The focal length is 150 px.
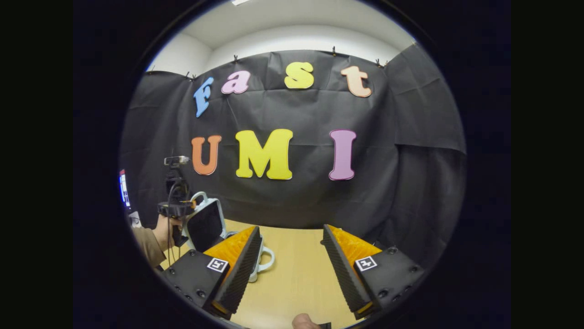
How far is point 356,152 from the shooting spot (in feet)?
2.582

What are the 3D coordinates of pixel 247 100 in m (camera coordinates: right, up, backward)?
(-0.304, 0.498, -0.825)

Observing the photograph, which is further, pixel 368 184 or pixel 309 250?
pixel 368 184

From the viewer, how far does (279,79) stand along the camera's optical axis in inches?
31.11

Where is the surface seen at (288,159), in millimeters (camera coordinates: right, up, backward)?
(-28, 51, -824)

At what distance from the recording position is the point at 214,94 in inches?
35.46

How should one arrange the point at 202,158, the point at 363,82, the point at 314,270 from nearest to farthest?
the point at 314,270, the point at 363,82, the point at 202,158

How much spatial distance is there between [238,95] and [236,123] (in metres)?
0.232

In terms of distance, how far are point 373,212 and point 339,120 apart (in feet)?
2.391

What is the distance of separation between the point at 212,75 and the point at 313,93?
37.95 inches

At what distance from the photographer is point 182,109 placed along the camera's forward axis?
96.4 cm

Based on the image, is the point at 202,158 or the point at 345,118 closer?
the point at 345,118

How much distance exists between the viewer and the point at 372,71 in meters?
0.761

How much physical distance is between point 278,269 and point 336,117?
0.984m

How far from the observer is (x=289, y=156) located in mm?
824

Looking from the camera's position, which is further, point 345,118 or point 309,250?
point 345,118

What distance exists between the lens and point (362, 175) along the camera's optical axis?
824 millimetres

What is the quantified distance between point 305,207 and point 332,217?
0.204 m

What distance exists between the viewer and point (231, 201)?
3.044ft

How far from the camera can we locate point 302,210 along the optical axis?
853 millimetres

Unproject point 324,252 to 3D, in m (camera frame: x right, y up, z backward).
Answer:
(0.170, -0.523, -0.642)

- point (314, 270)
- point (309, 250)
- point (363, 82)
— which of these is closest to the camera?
point (314, 270)

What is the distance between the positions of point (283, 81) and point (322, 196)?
874mm
